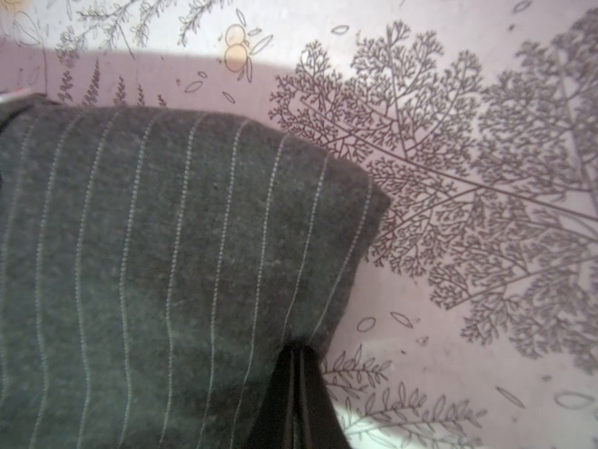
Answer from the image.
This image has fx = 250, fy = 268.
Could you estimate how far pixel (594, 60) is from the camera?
6.6 centimeters
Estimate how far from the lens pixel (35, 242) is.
8.0 centimeters
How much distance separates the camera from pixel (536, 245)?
7.4 centimeters
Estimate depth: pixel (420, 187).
8.2 centimeters
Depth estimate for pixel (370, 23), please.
8.2 centimeters
